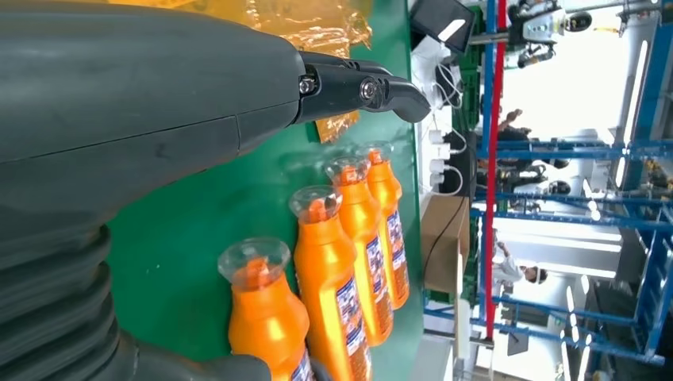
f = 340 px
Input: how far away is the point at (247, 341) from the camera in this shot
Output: Approximately 0.295 m.
